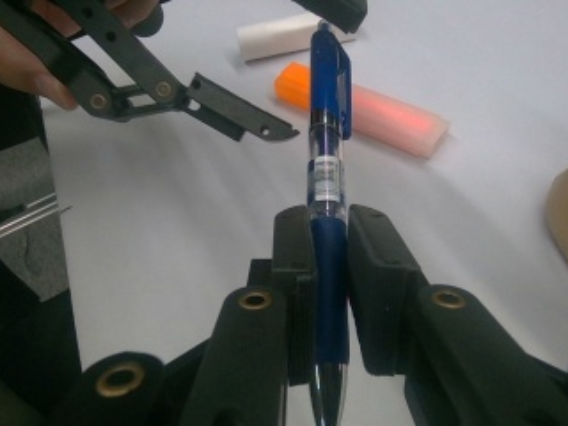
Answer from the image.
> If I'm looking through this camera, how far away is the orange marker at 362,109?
The orange marker at 362,109 has a depth from the camera of 0.230m.
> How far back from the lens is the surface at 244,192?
The surface at 244,192 lies at roughly 0.227m from the camera.
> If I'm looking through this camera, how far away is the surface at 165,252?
The camera sees the surface at 165,252 at a depth of 0.212m.
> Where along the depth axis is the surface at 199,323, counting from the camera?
The photo places the surface at 199,323 at a depth of 0.185m.
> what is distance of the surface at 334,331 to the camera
The distance from the camera to the surface at 334,331 comes out to 0.083m.
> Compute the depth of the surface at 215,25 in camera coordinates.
The surface at 215,25 is at a depth of 0.339m.
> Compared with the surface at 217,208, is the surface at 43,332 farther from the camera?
yes
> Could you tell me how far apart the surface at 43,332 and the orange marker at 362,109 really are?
The Euclidean distance from the surface at 43,332 to the orange marker at 362,109 measures 0.298m.
